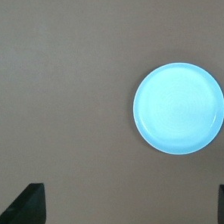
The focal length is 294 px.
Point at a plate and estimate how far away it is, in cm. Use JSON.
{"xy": [178, 107], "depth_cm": 60.6}
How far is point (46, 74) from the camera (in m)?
0.600
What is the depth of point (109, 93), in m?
0.605
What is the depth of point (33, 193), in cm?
13.7
